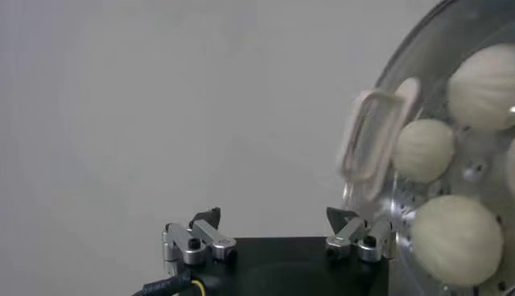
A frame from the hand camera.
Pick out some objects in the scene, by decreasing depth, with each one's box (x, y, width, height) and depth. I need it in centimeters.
1. white steamed bun: [393, 119, 62, 64], 29.6 cm
2. white steamed bun: [447, 43, 68, 88], 22.1 cm
3. white steamed bun: [410, 195, 93, 91], 21.8 cm

